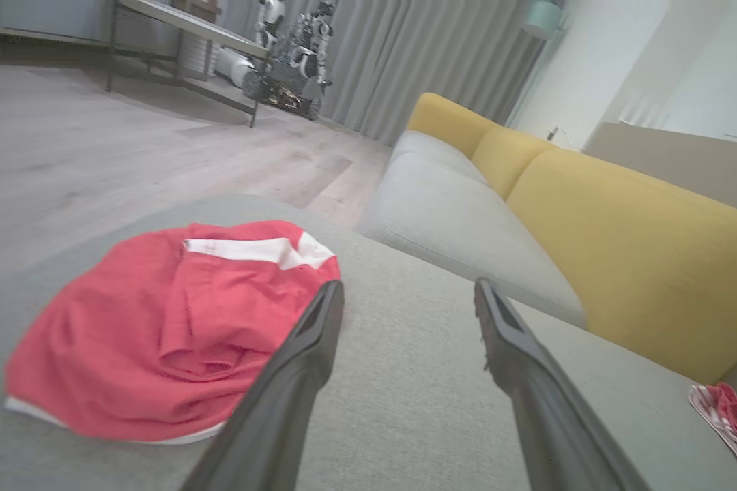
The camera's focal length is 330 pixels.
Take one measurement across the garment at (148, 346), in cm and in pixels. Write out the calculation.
Real size ≈ 20.1 cm
Opposite edges: (80, 434), (246, 223)
Apparent size = √((246 - 80)² + (434 - 223)²) = 268 px
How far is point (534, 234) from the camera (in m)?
1.266
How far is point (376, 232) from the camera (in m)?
0.713
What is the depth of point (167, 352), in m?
0.193
